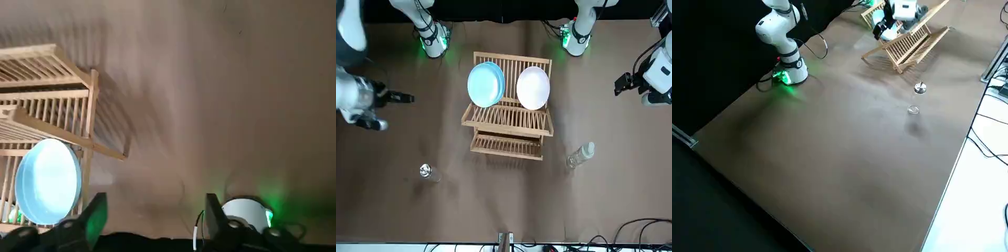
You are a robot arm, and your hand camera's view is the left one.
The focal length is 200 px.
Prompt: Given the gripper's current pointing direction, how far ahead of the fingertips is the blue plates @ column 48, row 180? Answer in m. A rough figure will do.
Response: To be level with the blue plates @ column 48, row 180, the gripper must still advance 0.32 meters.

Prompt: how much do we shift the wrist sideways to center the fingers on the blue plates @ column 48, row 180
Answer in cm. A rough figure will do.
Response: The lateral move that lines the hand up with the blue plates @ column 48, row 180 is 28 centimeters to the left.

